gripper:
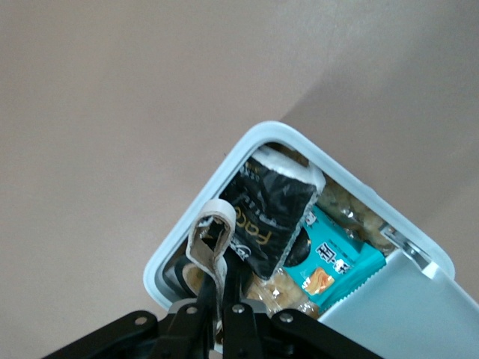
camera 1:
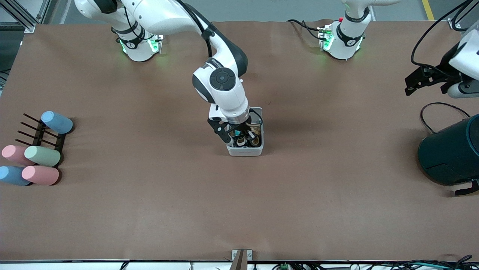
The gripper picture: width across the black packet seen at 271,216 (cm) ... 5.2
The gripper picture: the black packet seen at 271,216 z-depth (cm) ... 17.2
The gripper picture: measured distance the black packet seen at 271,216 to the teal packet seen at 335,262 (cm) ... 5.8
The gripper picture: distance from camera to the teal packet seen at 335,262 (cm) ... 19.0
